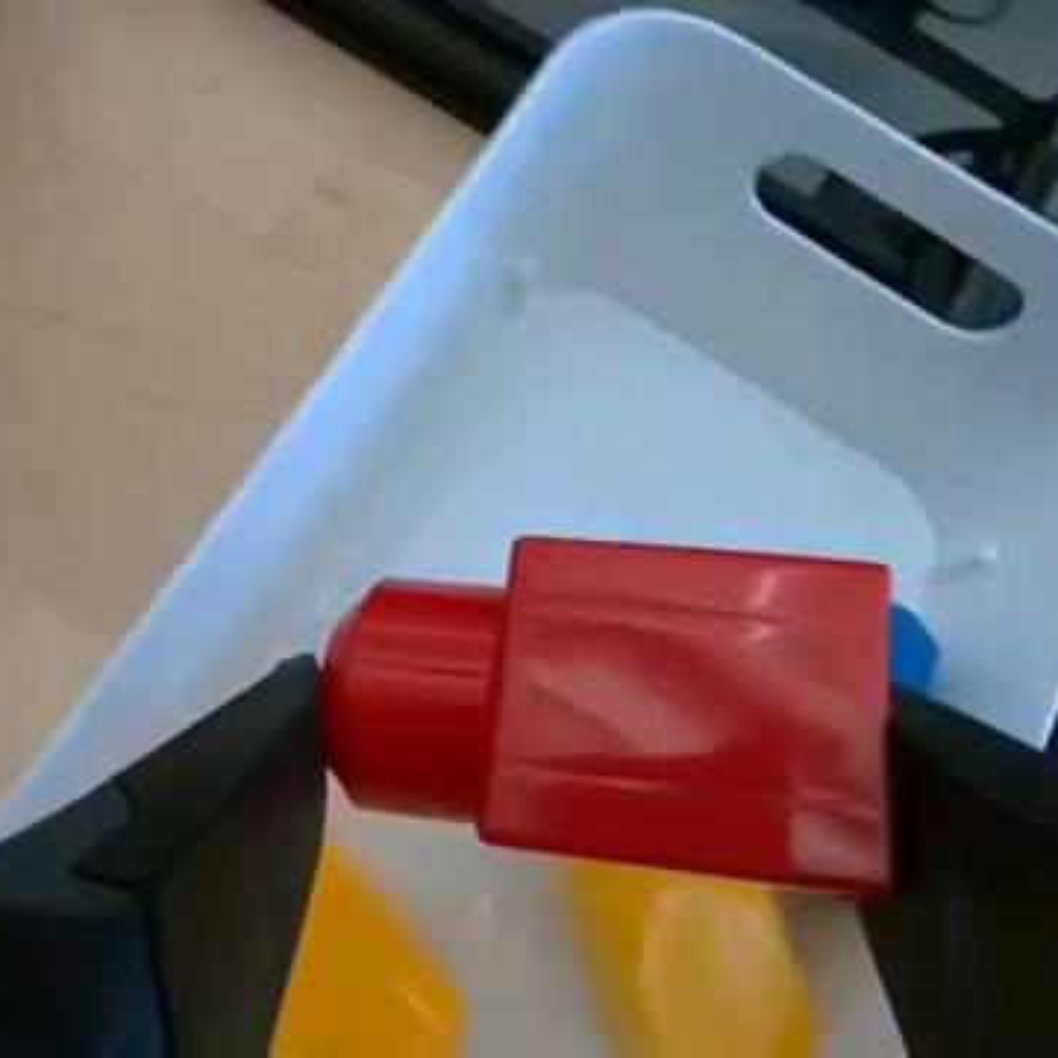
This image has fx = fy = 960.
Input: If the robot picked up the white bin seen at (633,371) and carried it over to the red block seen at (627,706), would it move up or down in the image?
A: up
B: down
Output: B: down
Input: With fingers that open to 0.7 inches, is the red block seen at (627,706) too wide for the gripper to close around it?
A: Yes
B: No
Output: A: Yes
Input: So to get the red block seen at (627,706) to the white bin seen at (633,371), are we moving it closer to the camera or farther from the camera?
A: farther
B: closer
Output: A: farther
